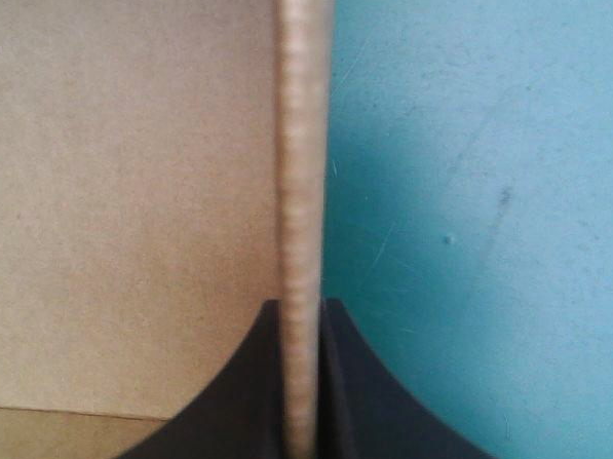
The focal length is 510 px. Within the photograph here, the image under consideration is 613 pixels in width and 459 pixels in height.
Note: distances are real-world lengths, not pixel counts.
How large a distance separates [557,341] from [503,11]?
0.577 ft

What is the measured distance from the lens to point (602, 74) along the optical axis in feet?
0.856

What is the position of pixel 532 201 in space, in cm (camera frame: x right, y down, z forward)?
(11.8, -1.5, 26.9)

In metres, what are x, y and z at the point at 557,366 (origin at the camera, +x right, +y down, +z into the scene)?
(0.126, 0.069, 0.265)

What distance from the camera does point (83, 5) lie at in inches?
5.94

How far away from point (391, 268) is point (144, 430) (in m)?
0.155

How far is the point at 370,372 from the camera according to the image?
88 millimetres

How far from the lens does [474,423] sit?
0.275 meters

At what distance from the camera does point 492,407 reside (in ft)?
0.895

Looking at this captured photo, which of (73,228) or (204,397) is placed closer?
(204,397)

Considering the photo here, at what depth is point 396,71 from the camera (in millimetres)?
288

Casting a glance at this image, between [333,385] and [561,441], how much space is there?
232 millimetres

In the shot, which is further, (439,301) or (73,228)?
(439,301)

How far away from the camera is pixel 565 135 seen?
0.870 ft

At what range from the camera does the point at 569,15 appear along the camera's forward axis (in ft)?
0.871

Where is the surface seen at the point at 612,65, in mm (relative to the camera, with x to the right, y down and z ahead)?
(156, -84, 260)

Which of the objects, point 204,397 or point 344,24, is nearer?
point 204,397

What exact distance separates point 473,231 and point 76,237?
0.197 metres

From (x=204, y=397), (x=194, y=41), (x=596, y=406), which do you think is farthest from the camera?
(x=596, y=406)

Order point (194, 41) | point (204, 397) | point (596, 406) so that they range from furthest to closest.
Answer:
point (596, 406) → point (194, 41) → point (204, 397)

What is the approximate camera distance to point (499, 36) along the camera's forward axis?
0.274 meters

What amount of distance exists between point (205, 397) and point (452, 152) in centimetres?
23.2

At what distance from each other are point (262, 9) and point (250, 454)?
0.123 m
